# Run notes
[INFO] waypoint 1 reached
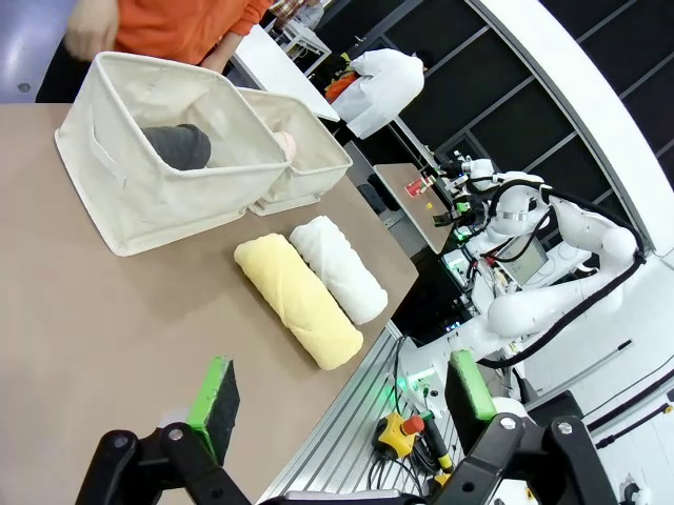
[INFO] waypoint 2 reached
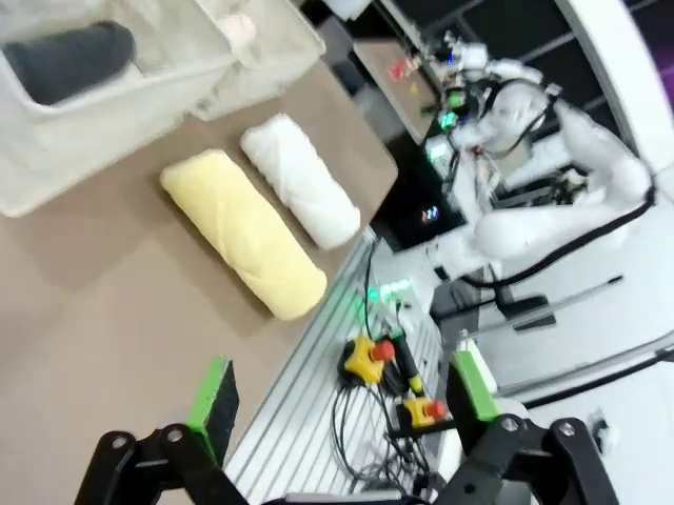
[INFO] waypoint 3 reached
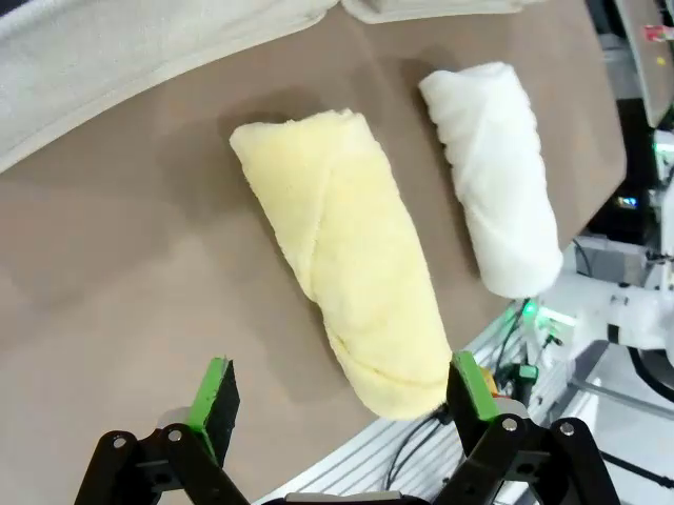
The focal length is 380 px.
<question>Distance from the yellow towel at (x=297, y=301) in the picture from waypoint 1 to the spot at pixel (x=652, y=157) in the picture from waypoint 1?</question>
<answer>around 4.48 m</answer>
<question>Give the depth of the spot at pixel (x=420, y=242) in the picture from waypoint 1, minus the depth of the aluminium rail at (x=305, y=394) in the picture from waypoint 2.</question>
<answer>1.44 m</answer>
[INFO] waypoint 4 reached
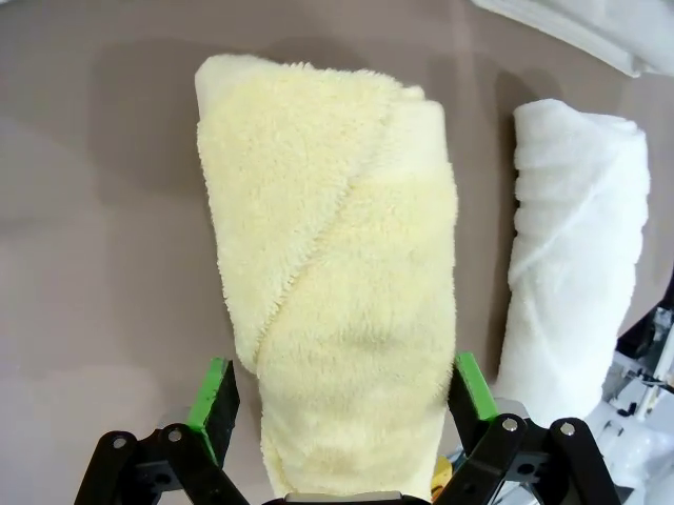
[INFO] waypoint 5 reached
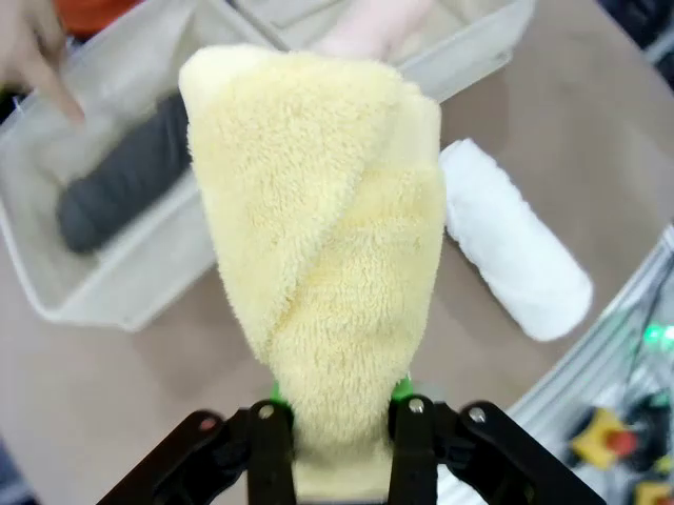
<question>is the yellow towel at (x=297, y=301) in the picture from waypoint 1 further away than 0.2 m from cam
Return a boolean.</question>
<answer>true</answer>
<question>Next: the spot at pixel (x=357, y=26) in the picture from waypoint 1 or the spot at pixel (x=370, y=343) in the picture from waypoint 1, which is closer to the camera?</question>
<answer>the spot at pixel (x=370, y=343) in the picture from waypoint 1</answer>
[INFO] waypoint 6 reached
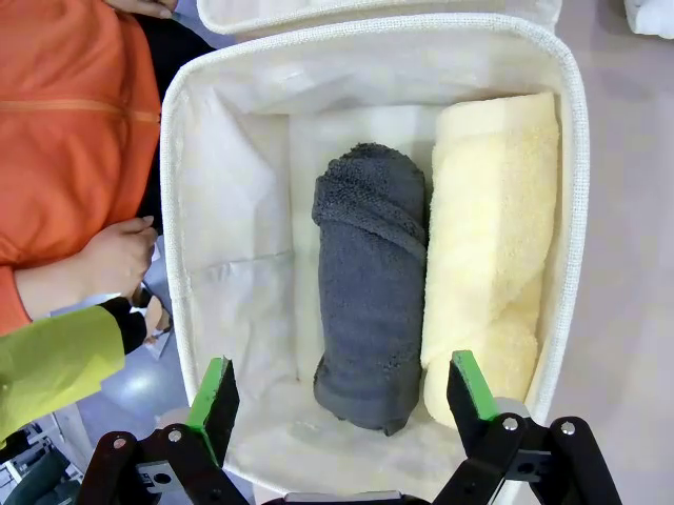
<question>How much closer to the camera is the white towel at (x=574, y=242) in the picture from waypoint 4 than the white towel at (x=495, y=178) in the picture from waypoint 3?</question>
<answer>0.11 m</answer>
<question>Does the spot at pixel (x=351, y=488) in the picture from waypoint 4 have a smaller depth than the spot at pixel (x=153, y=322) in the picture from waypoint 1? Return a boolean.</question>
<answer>true</answer>
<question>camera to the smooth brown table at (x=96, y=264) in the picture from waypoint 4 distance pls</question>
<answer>around 0.13 m</answer>
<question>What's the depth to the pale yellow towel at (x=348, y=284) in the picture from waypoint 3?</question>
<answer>around 0.22 m</answer>
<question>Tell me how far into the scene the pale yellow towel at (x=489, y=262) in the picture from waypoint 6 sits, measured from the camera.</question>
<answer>around 0.20 m</answer>
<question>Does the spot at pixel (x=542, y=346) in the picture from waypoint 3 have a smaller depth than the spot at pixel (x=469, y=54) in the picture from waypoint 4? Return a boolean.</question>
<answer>false</answer>
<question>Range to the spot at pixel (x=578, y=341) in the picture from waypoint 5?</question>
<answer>around 0.37 m</answer>
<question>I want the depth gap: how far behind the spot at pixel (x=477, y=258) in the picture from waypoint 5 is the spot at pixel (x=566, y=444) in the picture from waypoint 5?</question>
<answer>around 0.14 m</answer>
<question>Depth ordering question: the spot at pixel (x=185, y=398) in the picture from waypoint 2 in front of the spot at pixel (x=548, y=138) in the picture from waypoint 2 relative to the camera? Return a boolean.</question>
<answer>true</answer>
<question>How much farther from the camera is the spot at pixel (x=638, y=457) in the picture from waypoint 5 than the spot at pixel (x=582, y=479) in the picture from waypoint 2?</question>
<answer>0.38 m</answer>
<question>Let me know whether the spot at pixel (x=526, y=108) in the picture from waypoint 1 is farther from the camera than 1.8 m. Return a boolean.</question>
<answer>true</answer>
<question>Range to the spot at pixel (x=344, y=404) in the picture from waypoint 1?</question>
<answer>around 0.78 m</answer>
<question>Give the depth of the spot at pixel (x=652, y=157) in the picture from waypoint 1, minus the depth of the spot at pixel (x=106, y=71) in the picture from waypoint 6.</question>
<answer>2.67 m</answer>
